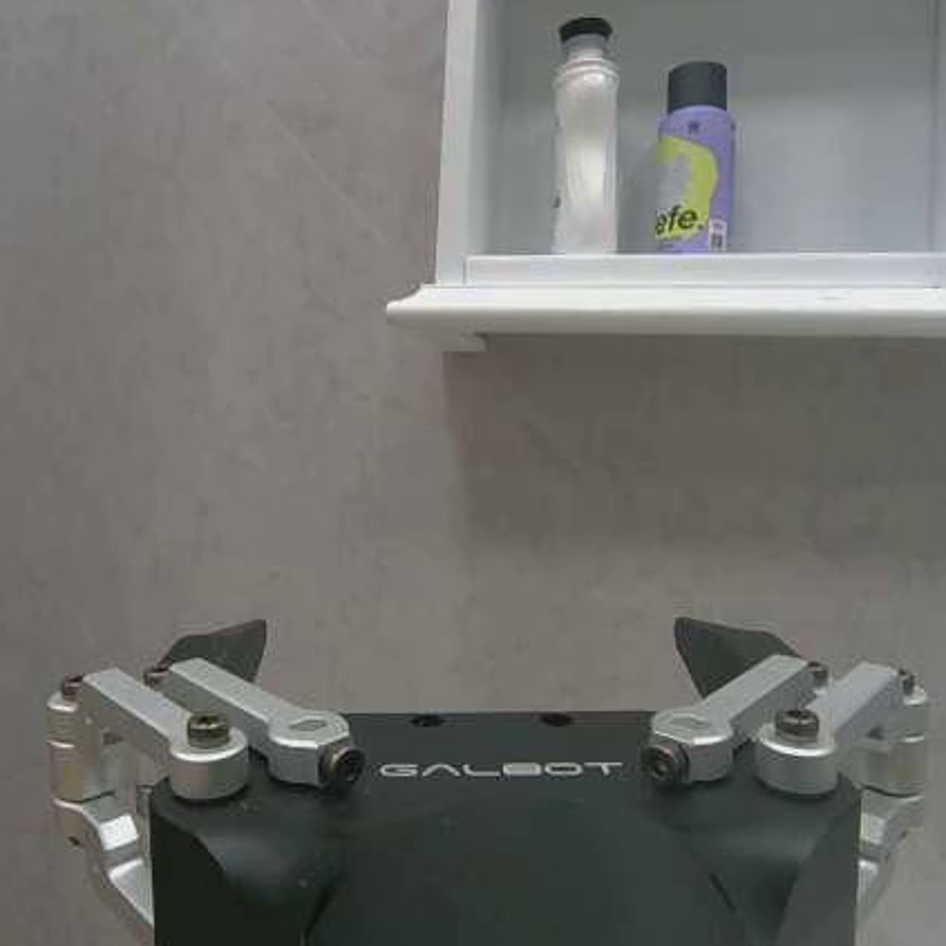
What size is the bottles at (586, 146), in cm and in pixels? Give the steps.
Actual size ≈ 13.9 cm
Edges: (585, 251), (588, 16)
Apparent size = √((588 − 585)² + (251 − 16)²) = 235 px
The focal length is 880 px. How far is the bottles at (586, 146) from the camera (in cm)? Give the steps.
Distance from the camera = focal length × actual size / apparent size = 880 × 13.9 / 235 = 52.1 cm
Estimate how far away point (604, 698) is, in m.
0.564
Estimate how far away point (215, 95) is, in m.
0.648
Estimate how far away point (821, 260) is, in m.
0.446
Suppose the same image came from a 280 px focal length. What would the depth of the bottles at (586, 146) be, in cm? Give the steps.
Distance from the camera = focal length × actual size / apparent size = 280 × 13.9 / 235 = 16.6 cm
